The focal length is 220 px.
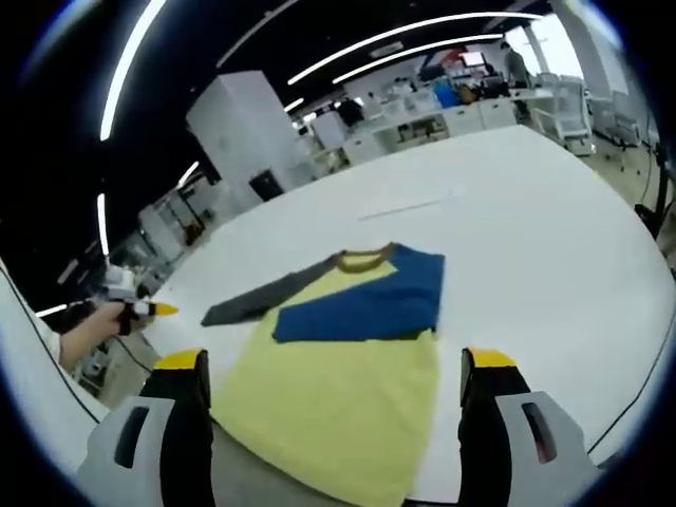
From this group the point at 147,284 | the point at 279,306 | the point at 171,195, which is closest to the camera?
the point at 279,306

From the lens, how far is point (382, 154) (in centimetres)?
227.6

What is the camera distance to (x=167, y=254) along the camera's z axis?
5.436 m

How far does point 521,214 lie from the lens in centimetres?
32.0

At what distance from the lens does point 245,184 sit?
3054 mm

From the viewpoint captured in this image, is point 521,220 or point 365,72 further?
point 365,72

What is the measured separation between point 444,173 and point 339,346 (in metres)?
0.580

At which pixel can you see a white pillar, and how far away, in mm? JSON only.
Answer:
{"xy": [248, 133], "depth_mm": 2537}

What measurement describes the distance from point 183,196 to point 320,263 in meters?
7.475

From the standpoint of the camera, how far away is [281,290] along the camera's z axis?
51.4 centimetres

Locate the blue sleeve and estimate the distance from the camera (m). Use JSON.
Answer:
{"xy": [369, 302], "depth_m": 0.356}

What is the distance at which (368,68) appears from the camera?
499.2 cm

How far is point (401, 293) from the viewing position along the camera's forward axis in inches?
13.22

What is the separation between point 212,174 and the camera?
3.142 metres

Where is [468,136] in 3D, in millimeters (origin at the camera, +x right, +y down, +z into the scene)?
(606, -530, 779)

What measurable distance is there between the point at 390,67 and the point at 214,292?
731.5 centimetres

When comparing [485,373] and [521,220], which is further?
[521,220]

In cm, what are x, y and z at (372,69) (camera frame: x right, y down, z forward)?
(114.6, -556.5, 498.0)

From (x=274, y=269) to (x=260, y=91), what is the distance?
344.0cm

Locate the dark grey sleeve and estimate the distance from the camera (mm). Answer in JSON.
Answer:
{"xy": [254, 299], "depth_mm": 546}
